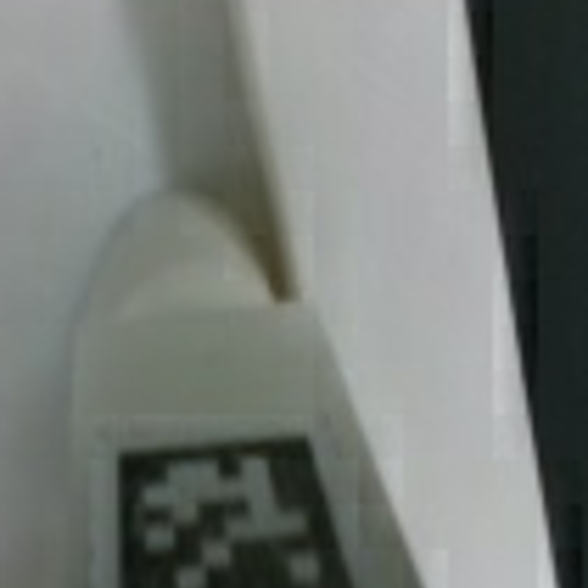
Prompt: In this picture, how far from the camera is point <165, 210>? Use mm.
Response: 141

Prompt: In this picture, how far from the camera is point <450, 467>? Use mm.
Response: 133

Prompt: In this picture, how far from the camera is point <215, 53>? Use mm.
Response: 143

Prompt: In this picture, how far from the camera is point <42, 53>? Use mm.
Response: 137

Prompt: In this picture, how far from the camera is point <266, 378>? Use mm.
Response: 101

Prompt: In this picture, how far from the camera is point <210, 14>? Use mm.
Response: 141

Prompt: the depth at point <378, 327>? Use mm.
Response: 127

